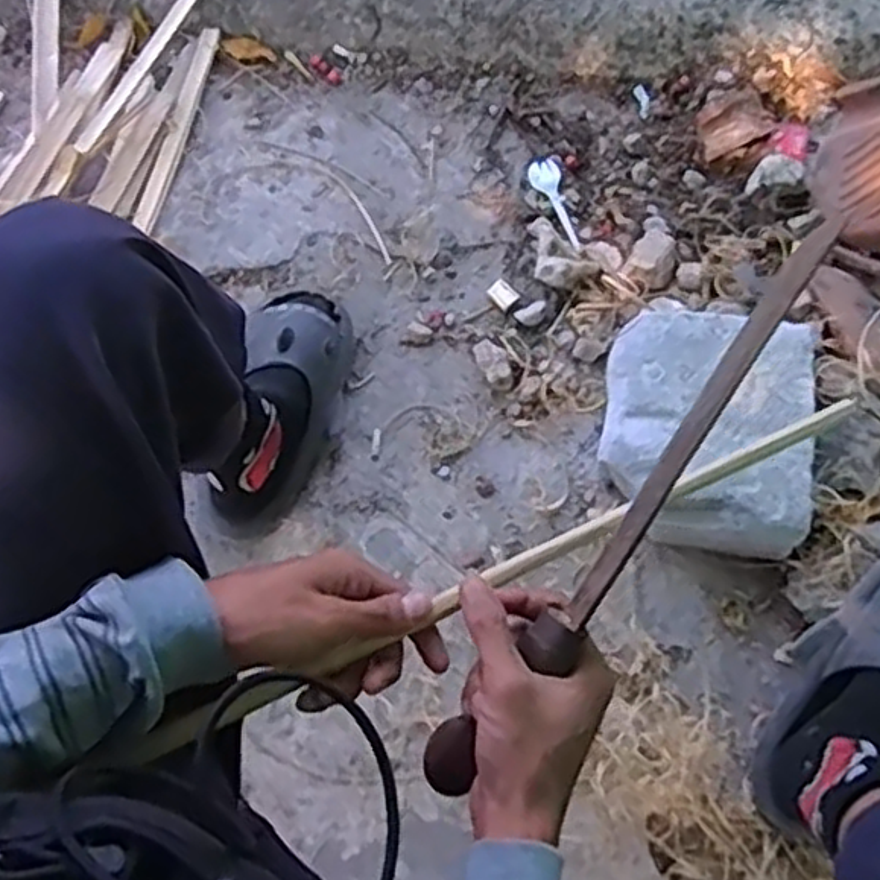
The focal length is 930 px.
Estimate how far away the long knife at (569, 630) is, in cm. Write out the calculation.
Edges: (845, 218), (429, 778)
True span parallel to the image plane ≈ 40.0 cm
Span in the image = √((845 − 429)² + (778 − 218)²) = 698 px
Depth = focal length × true span ÷ span in the image = 930 × 40.0 ÷ 698 = 53.3 cm
